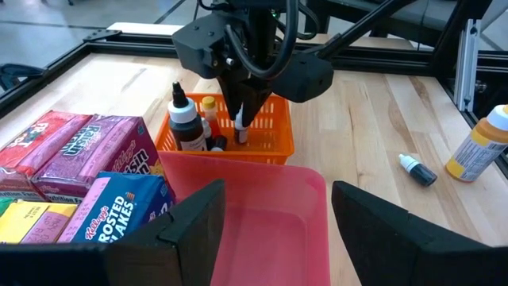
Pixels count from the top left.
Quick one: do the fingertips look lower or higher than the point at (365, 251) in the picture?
The fingertips are higher in the picture.

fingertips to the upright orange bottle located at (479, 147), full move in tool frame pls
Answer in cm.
In the end effector's own frame, reaching the upright orange bottle located at (479, 147) takes a move of 23.6 centimeters right, 4.3 centimeters down and 16.7 centimeters forward.

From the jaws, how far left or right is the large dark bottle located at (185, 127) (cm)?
The lateral shift required before the jaws line up with the large dark bottle located at (185, 127) is 8.3 centimeters left.

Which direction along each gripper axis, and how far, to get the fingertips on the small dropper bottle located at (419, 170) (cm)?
The fingertips will meet the small dropper bottle located at (419, 170) after a gripper-frame move of 18.6 centimeters right, 7.8 centimeters down and 18.3 centimeters forward.

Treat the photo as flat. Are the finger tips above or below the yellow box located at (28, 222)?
In the photo, the finger tips are above the yellow box located at (28, 222).

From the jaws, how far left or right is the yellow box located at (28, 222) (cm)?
The lateral shift required before the jaws line up with the yellow box located at (28, 222) is 13.0 centimeters left.

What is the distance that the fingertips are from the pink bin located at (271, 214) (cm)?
The gap from the gripper tips to the pink bin located at (271, 214) is around 18.0 centimeters.

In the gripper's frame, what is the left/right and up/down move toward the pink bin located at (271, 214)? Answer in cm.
The sideways and vertical offset from the gripper's axis to the pink bin located at (271, 214) is 0.6 centimeters right and 11.1 centimeters down.

